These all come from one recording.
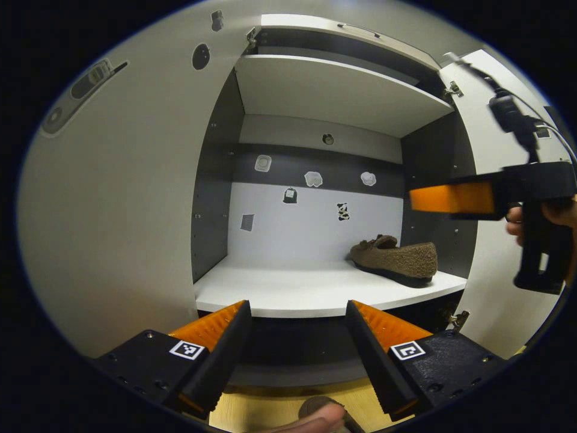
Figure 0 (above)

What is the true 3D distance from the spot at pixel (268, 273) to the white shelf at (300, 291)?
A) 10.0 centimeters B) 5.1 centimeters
A)
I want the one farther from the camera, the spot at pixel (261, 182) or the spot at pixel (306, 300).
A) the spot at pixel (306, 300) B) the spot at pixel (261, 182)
B)
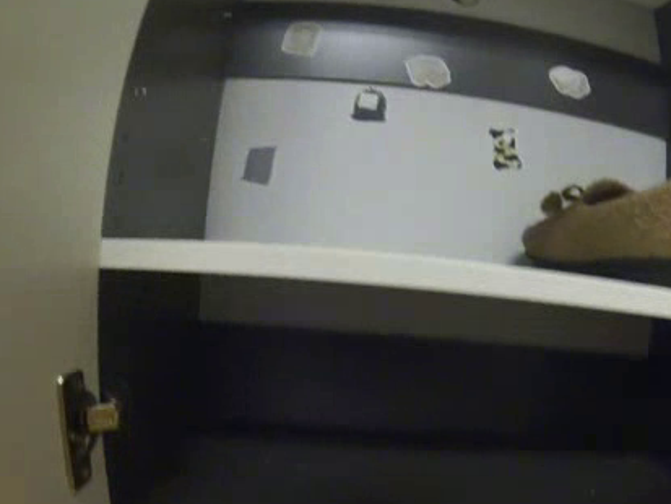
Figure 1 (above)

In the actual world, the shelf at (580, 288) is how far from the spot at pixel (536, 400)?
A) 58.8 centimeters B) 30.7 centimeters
B)
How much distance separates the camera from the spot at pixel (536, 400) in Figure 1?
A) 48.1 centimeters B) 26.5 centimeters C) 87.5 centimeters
A)
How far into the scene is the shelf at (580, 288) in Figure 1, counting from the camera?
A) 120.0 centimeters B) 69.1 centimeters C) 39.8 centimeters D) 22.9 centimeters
D)
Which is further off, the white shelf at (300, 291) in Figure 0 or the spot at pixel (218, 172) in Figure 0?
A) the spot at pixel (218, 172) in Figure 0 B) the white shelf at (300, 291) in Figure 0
A)
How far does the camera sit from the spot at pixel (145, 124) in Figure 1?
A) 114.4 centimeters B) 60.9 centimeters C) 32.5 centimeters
C)
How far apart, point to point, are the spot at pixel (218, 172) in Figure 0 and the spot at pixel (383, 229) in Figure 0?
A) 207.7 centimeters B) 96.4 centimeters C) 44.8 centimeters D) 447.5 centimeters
C)
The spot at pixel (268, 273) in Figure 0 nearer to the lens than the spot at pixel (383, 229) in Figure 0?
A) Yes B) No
A)
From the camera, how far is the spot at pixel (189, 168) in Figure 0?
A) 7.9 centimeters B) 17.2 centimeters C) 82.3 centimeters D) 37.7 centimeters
B)
